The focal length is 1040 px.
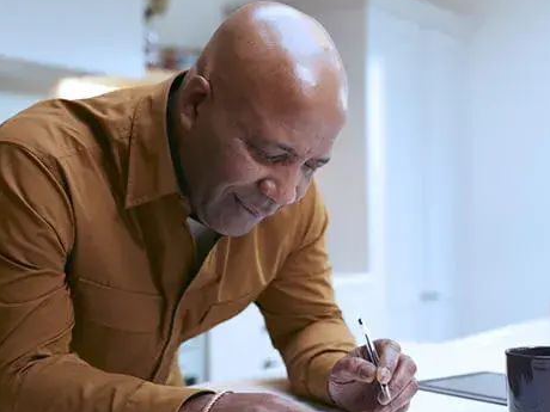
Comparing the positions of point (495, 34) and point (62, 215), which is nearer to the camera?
point (62, 215)

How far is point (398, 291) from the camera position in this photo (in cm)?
424

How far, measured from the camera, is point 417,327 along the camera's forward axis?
4.45m

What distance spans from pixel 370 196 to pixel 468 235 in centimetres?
102

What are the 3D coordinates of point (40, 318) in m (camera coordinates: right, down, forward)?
(-0.26, 0.13, 1.19)

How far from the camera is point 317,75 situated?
1.21 meters

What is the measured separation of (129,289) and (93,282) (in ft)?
0.18

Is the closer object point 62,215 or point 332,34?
point 62,215

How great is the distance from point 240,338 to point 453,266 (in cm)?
162

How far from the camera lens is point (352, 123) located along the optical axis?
4.10 m

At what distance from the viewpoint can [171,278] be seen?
138 cm

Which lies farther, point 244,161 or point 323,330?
point 323,330

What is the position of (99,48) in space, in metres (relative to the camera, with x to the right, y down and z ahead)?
(-0.54, -0.49, 3.28)

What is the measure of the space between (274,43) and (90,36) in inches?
83.8

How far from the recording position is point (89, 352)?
1407mm

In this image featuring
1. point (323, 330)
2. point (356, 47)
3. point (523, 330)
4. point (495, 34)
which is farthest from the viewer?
point (495, 34)

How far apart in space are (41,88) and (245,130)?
250cm

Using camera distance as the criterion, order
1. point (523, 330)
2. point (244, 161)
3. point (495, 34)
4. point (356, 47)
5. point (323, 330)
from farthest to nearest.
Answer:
point (495, 34) → point (356, 47) → point (523, 330) → point (323, 330) → point (244, 161)

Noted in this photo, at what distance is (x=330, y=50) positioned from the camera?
1.25 metres

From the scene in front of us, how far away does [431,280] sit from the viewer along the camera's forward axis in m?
4.54

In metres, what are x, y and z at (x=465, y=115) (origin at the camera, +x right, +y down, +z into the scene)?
(0.90, -0.43, 4.88)

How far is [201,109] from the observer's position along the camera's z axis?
1.30 metres

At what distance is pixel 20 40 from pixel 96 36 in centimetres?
31
